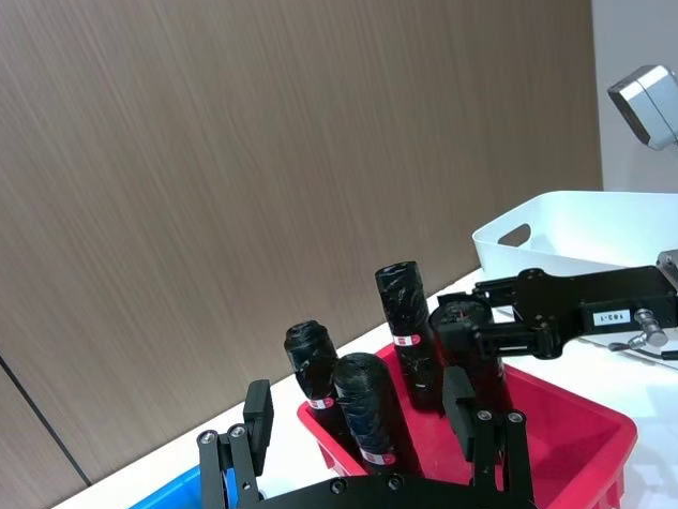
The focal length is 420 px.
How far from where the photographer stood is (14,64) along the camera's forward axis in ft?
1.358

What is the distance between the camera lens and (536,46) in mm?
705

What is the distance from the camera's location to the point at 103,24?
43.8cm

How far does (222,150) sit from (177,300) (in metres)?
0.194

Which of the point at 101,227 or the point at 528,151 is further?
the point at 528,151

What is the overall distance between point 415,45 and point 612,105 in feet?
1.442

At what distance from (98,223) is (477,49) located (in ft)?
1.948

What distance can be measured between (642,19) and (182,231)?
0.799m

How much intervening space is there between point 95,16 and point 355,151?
336mm

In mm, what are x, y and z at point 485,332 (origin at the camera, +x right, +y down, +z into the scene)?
(101, 54, 289)

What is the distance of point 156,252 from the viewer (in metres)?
0.506

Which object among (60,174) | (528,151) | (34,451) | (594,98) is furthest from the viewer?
(594,98)

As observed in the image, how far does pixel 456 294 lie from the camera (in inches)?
14.06

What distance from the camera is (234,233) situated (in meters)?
0.543

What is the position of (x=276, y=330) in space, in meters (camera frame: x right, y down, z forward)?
(-0.087, 0.107, 0.595)

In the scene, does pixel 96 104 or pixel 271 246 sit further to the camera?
pixel 271 246

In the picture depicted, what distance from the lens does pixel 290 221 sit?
1.880 ft

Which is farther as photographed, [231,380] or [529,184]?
[529,184]

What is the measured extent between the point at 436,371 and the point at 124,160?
41.5cm

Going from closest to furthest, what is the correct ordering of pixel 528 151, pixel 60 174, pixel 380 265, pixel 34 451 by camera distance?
pixel 60 174 < pixel 34 451 < pixel 380 265 < pixel 528 151

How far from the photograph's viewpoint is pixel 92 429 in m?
0.510

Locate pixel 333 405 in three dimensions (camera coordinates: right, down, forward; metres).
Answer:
(-0.005, 0.140, 0.394)

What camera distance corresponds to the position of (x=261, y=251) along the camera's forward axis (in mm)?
563
